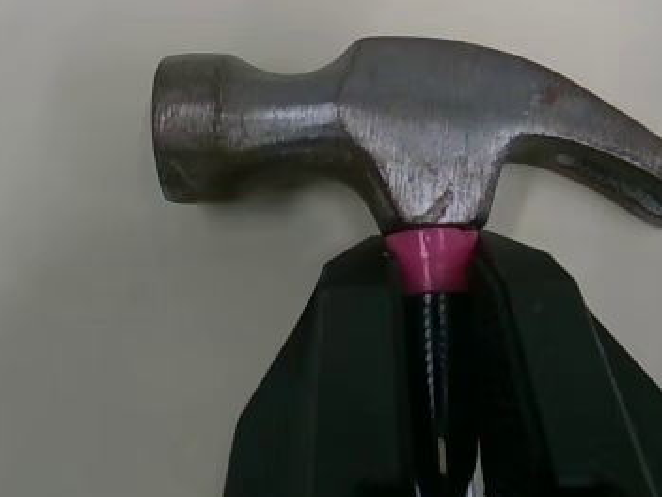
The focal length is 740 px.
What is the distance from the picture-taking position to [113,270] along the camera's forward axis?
0.357 feet

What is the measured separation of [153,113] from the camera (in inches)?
3.61

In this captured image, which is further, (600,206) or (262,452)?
(600,206)

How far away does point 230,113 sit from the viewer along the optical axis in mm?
91

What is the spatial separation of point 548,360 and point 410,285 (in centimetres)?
2.5

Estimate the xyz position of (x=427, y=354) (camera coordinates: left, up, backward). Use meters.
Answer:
(-0.011, -0.012, -0.087)

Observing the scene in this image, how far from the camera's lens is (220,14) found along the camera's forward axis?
0.374ft

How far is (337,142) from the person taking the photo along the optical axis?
0.298 ft

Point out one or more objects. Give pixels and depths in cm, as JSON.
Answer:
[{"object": "hammer", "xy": [416, 127], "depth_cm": 9.0}]

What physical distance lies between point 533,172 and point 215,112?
0.047m

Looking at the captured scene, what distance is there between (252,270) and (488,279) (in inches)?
1.56

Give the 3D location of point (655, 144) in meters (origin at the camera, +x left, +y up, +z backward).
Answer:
(-0.042, 0.013, -0.092)

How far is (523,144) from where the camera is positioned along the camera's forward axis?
93 millimetres

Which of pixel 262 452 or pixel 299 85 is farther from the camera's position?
pixel 299 85

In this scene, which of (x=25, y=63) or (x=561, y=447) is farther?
(x=25, y=63)

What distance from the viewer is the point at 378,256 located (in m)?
0.089

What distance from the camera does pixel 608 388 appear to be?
65 millimetres

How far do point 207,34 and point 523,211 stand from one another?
5.5 centimetres
